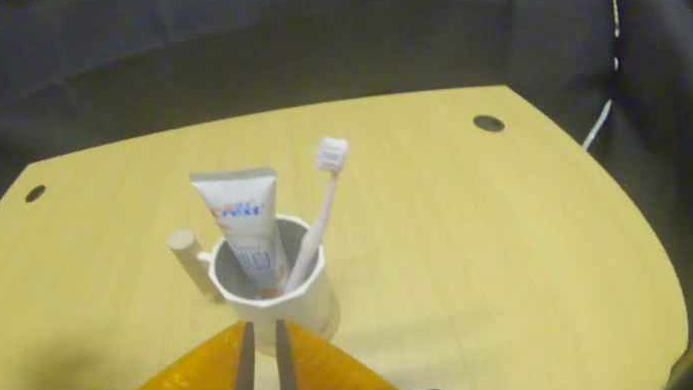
range to pixel <135, 170> - 43.8 centimeters
pixel <117, 153> → pixel <135, 170> length - 10.4 centimeters
pixel <179, 21> camera depth - 40.7 centimeters
distance from camera to pixel <465, 2> - 45.8 centimeters
